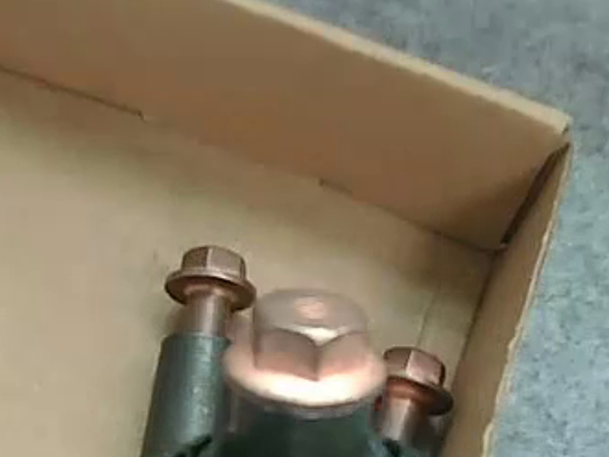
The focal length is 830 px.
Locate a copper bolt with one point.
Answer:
(301, 351)

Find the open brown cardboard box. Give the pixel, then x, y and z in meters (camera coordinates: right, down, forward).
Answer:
(231, 56), at (-0.016, -0.039, 0.193)

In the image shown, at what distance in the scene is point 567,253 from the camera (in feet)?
0.72

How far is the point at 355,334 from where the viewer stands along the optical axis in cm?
10.2

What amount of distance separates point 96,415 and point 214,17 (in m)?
0.09

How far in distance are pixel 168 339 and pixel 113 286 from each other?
2.8 cm

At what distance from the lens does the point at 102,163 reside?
0.718ft

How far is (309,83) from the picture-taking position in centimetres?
19.1

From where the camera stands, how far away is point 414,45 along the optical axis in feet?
0.83

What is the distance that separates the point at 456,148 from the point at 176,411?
0.09 metres

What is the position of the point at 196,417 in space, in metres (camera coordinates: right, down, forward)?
(-0.022, 0.039, 0.170)

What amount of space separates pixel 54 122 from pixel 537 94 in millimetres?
137

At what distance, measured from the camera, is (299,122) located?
0.20m

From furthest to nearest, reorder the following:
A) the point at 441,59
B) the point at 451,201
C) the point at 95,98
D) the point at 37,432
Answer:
the point at 441,59 > the point at 95,98 > the point at 451,201 > the point at 37,432

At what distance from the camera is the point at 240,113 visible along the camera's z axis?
0.21 meters

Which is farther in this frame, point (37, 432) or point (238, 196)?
point (238, 196)

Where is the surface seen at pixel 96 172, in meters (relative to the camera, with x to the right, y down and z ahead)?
(-0.053, -0.014, 0.218)

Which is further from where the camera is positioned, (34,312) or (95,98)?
(95,98)

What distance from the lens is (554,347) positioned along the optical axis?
0.20m
